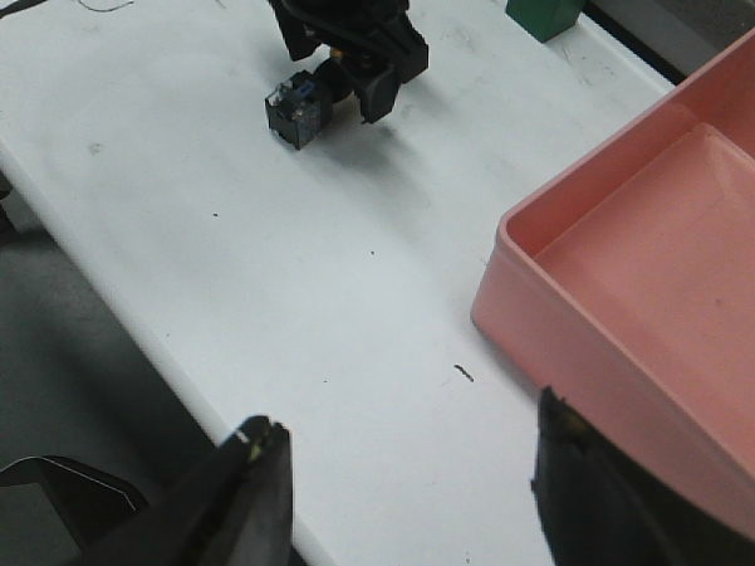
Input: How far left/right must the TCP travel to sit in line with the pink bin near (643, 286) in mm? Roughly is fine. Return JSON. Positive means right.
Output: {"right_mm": 167}
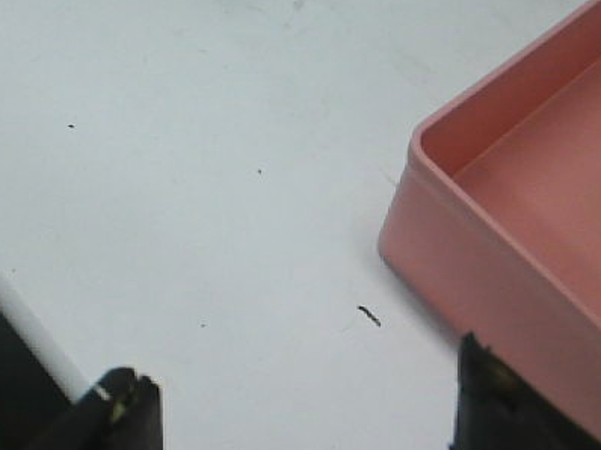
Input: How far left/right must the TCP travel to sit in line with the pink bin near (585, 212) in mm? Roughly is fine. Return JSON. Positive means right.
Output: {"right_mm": 167}
